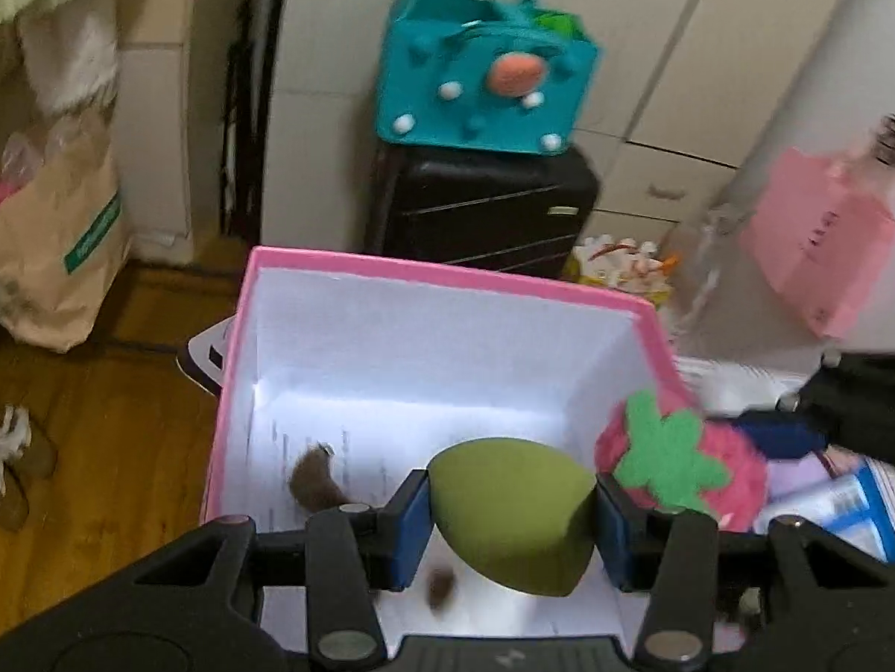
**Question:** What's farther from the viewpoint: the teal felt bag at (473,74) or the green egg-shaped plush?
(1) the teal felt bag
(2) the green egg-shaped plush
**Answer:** 1

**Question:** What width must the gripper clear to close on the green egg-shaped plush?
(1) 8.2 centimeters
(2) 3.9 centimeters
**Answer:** 2

